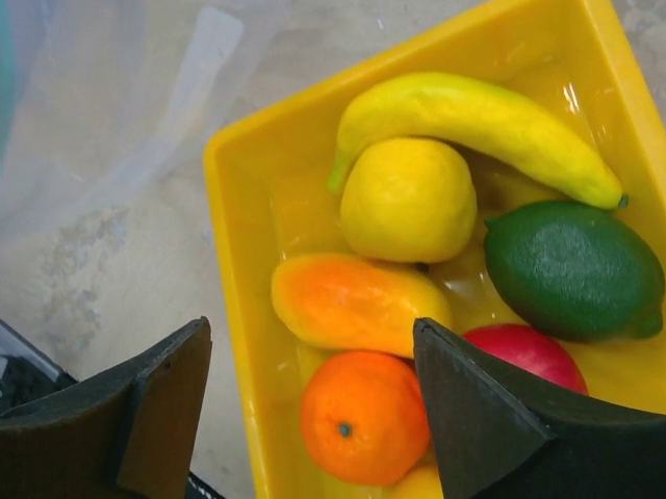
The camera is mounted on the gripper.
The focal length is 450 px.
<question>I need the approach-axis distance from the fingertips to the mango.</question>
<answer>That'd be 7.9 cm.</answer>
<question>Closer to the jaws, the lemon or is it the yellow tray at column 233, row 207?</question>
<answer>The lemon is the nearer one.</answer>
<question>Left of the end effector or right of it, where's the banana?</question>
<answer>Easy: right.</answer>
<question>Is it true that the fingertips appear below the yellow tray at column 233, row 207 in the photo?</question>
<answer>Yes.</answer>
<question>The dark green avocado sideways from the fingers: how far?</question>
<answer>It's 12.1 cm right.</answer>
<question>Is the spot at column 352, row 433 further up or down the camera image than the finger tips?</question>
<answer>The spot at column 352, row 433 is further down in the camera image.</answer>
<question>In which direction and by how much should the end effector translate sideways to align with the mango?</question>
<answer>Estimate: 2.0 cm right.</answer>
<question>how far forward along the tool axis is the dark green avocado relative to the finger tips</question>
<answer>Something like 5.6 cm.</answer>
